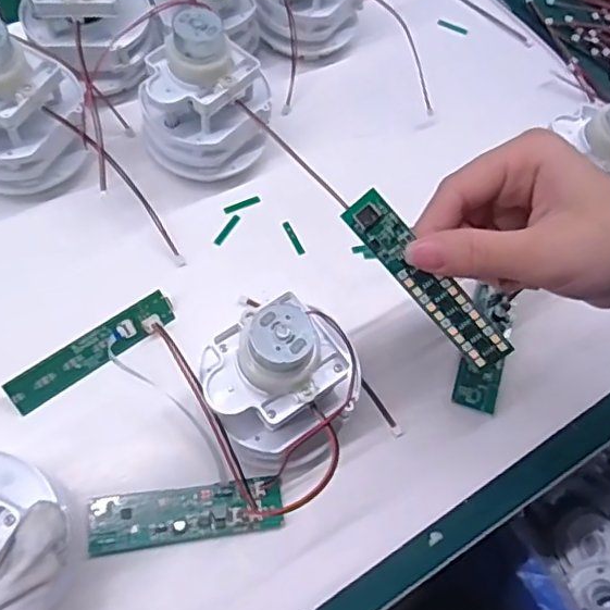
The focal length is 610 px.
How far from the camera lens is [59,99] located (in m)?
0.31

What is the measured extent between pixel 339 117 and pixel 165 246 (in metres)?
0.14

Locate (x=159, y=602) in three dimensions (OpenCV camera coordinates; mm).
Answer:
(-60, 123, 257)

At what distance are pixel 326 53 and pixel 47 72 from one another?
0.18 m

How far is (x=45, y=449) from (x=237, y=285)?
0.395ft

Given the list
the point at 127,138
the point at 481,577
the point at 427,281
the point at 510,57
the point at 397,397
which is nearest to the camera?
the point at 427,281

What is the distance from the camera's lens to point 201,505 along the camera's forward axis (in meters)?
0.27

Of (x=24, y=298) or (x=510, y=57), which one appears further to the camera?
(x=510, y=57)

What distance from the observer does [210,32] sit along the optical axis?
283mm

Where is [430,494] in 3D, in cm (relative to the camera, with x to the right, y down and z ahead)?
(5.9, 8.9, 29.1)

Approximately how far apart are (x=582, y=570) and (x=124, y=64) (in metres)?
0.60

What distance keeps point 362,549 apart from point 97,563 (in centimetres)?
11.4

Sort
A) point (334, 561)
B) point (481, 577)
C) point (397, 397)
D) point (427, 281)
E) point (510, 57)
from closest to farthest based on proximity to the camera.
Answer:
point (427, 281) < point (334, 561) < point (397, 397) < point (510, 57) < point (481, 577)

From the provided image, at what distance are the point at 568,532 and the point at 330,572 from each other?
17.70 inches

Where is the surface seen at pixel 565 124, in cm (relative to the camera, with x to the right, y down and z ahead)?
(13.9, -9.6, 32.1)

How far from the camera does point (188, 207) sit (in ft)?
1.11

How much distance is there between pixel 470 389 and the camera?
1.018 ft

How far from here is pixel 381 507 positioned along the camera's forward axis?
0.29 m

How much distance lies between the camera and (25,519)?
208mm

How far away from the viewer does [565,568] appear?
1.993 ft

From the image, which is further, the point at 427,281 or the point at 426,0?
the point at 426,0

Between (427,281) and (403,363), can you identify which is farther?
(403,363)

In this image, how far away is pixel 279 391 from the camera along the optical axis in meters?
0.24
